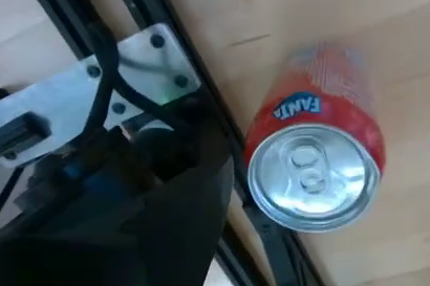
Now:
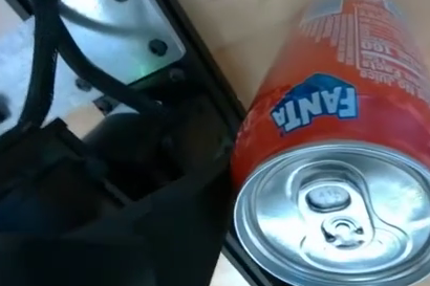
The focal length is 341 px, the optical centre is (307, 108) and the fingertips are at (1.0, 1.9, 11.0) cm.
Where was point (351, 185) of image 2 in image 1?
[316, 150]
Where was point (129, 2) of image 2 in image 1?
[163, 49]
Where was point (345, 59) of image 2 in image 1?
[315, 83]
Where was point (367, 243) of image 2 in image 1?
[326, 190]
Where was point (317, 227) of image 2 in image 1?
[297, 179]
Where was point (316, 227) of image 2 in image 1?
[296, 179]
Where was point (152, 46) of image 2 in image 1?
[177, 80]
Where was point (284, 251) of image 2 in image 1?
[276, 202]
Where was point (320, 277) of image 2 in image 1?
[298, 222]
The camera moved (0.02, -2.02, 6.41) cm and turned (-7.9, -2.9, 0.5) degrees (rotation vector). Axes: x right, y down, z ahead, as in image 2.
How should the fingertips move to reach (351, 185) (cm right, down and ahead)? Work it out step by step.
Same point in image 1: (316, 150)
Lens distortion: small
Without the rotation = (316, 150) rotated by (7.9, 2.9, -0.5) degrees = (333, 103)
Disparity in y = 103 - 185 = -82 px
Pixels from centre = 103 - 108 = -5 px
Depth = (focal length * move down - pixels from centre * move ahead) / disparity = (341 * (-2.02) - (-5) * 6.41) / (-82) = (-688.82 - (-32.05)) / (-82) = -656.77 / (-82) = 8.0 cm
Right of the camera = (x - centre x) * depth / focal length = (351 - 307) * 8.0 / 341 = 1.0 cm
Down from the camera = (y - centre y) * depth / focal length = (185 - 108) * 8.0 / 341 = 1.8 cm
From the fingertips = (right, down, depth) - fingertips = (1.0, 1.8, 8.0) - (1.0, 1.9, 11.0) = (0.0, -0.1, -3.0) cm
Between the fingers? maybe
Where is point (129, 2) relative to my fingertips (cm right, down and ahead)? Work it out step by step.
Same point in image 1: (163, 49)
Lens distortion: small
Without the rotation = (163, 49) rotated by (7.9, 2.9, -0.5) degrees = (178, 2)
Disparity in x = 178 - 129 = 49 px
Pixels from centre = 178 - 307 = -129 px
Depth = (focal length * move right - pixels from centre * move ahead) / disparity = (341 * 0.02 - (-129) * 6.41) / 49 = (6.82 - (-826.89)) / 49 = 833.71 / 49 = 17.0 cm
Right of the camera = (x - centre x) * depth / focal length = (129 - 307) * 17.0 / 341 = -8.9 cm
Down from the camera = (y - centre y) * depth / focal length = (2 - 108) * 17.0 / 341 = -5.3 cm
From the fingertips = (right, down, depth) - fingertips = (-8.9, -5.3, 17.0) - (1.0, 1.9, 11.0) = (-9.9, -7.2, 6.0) cm
Between the fingers? no
